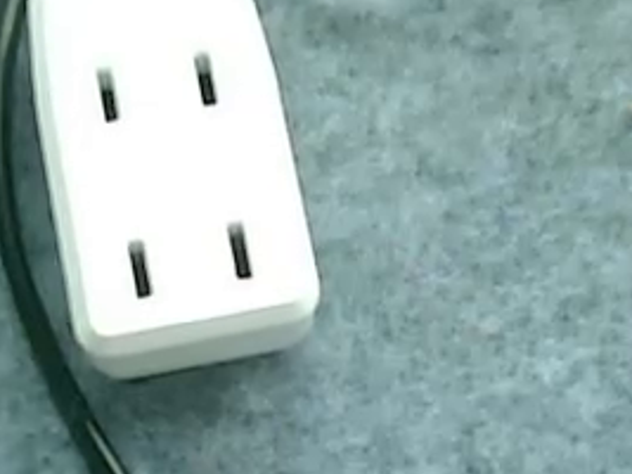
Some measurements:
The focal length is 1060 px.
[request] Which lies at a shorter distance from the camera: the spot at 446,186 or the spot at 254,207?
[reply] The spot at 254,207.
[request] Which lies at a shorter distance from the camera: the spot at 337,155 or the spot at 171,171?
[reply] The spot at 171,171.
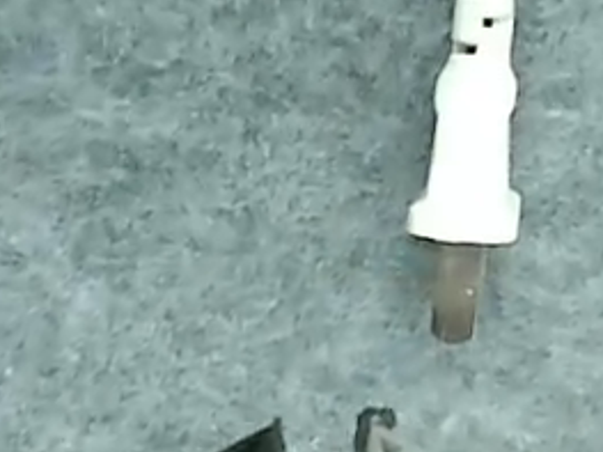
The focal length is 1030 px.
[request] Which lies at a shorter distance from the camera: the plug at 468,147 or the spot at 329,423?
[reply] The plug at 468,147.
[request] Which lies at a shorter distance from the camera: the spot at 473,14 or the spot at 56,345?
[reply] The spot at 473,14.
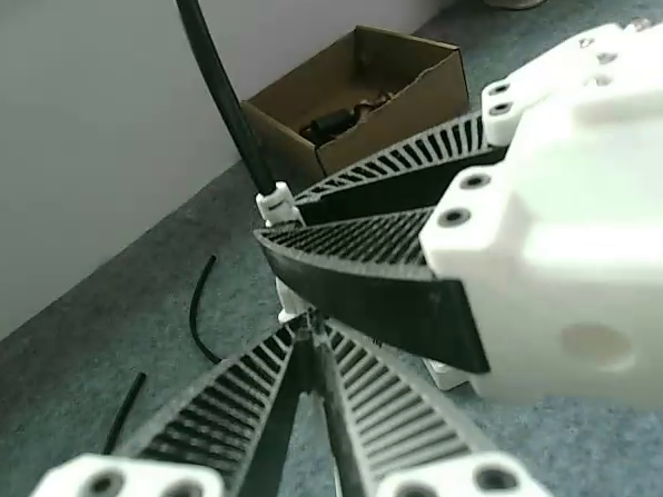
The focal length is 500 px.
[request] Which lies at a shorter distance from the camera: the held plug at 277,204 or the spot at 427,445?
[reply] The spot at 427,445.
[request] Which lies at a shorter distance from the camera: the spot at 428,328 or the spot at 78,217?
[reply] The spot at 428,328.
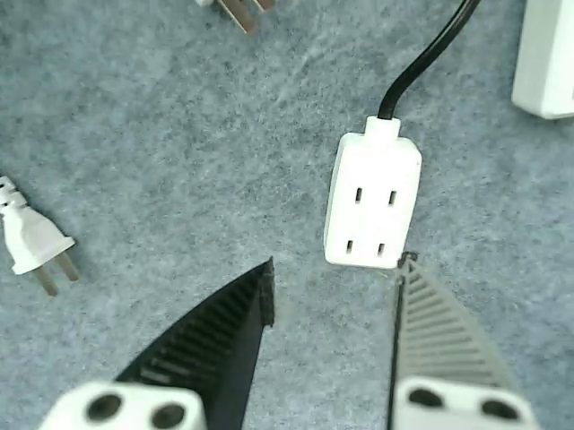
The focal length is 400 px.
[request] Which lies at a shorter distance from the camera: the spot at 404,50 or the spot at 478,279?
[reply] The spot at 404,50.
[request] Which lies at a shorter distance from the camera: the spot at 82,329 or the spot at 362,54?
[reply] The spot at 362,54.
